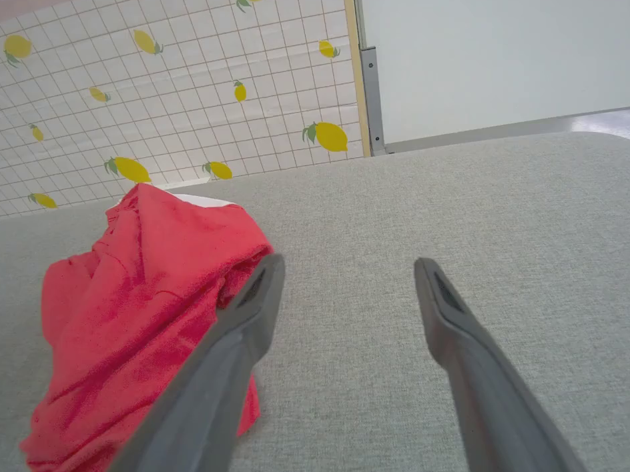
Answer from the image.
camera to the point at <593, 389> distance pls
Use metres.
about 0.151 metres
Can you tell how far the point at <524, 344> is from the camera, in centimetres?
about 17.6 centimetres
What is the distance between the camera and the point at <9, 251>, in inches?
about 15.5 inches
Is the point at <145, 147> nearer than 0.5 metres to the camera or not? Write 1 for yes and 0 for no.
0
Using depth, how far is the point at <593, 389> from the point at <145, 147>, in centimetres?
about 104.9 centimetres
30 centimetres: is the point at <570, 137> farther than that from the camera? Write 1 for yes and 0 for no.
1
